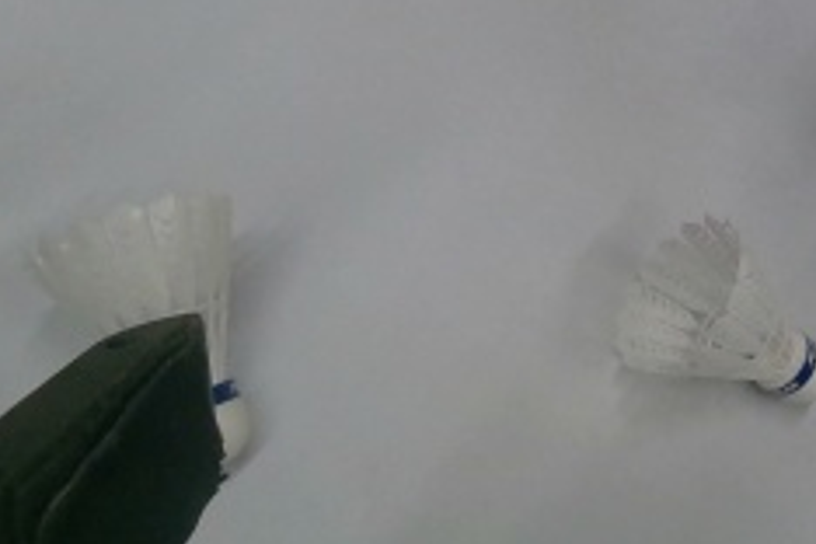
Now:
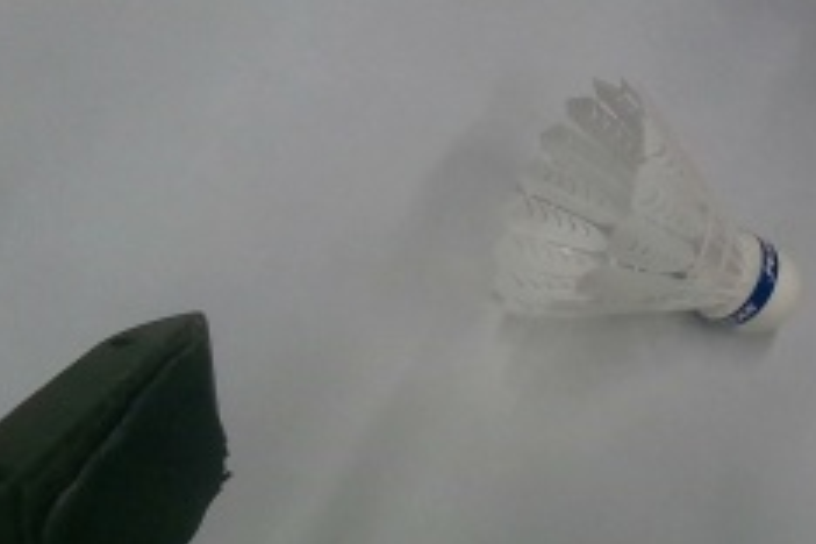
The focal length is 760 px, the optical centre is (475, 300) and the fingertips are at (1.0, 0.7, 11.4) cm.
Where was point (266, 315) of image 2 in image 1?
[453, 349]
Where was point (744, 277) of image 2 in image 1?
[792, 362]
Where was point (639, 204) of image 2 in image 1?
[730, 306]
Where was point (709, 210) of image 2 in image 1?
[774, 314]
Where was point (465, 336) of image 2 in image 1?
[588, 379]
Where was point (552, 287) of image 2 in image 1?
[655, 351]
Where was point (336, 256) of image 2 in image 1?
[505, 313]
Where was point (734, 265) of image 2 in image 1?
[787, 353]
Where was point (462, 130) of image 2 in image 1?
[602, 232]
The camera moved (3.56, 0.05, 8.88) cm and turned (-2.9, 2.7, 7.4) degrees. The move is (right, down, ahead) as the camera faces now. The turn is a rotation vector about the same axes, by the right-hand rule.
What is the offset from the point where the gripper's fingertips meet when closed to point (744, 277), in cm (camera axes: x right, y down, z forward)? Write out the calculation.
Match in image 1: (792, 362)
Lens distortion: small, but the parallax is too slight for a reliable depth
Depth by eye ≈ 19.9 cm
Right of the camera = (x − centre x) × depth / focal length = (744 − 475) × 19.9 / 760 = 7.0 cm
Down from the camera = (y − centre y) × depth / focal length = (277 − 300) × 19.9 / 760 = -0.6 cm
Offset = (right, down, depth) − fingertips = (7.0, -0.6, 19.9) − (1.0, 0.7, 11.4) = (6.0, -1.3, 8.5) cm
If I closed now, would that point be between the fingertips? no
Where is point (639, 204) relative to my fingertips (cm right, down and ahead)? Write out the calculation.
Match in image 1: (730, 306)
Lens distortion: small
Corrected for the turn = (730, 306) rotated by (2.9, -2.7, -7.4) degrees = (687, 238)
Parallax in x = 687 − 639 = 48 px
Pixels from centre = 687 − 475 = 212 px
Depth = (focal length × move right − pixels from centre × move ahead) / parallax = (760 × 3.56 − 212 × 8.88) / 48 = (2705.6 − 1882.56) / 48 = 823.04 / 48 = 17.1 cm
Right of the camera = (x − centre x) × depth / focal length = (639 − 475) × 17.1 / 760 = 3.7 cm
Down from the camera = (y − centre y) × depth / focal length = (204 − 300) × 17.1 / 760 = -2.2 cm
Offset = (right, down, depth) − fingertips = (3.7, -2.2, 17.1) − (1.0, 0.7, 11.4) = (2.7, -2.9, 5.7) cm
If I closed now, would that point be between the fingertips? no
